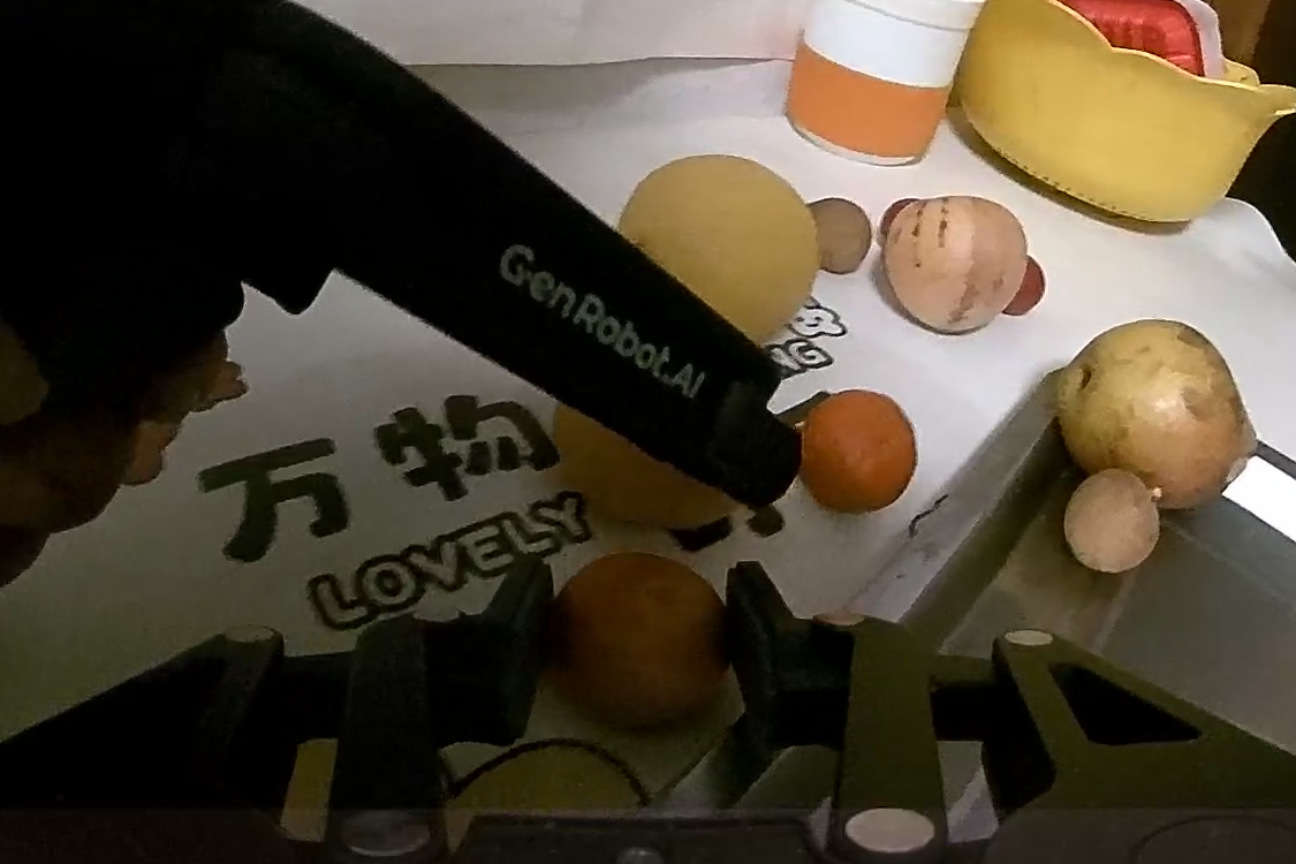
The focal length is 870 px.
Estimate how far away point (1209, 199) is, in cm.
38.0
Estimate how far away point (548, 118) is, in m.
0.36
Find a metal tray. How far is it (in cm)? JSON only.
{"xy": [1285, 609], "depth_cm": 19.4}
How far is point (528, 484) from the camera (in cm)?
19.9
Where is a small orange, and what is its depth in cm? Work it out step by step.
Pixel: (856, 438)
Edge pixels: (858, 389), (858, 513)
Size in pixels = 513 - 389 = 124 px
Physical size ≈ 3.0 cm
Depth = focal length · physical size / size in pixels = 870 · 3.0 / 124 = 21.0 cm
